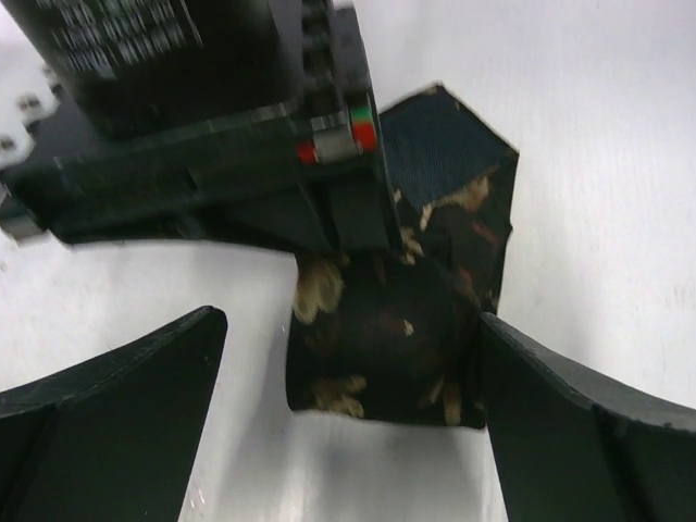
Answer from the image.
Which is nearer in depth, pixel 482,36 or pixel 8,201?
pixel 8,201
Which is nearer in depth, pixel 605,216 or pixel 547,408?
pixel 547,408
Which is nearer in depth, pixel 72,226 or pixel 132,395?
pixel 132,395
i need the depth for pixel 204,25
10.3 centimeters
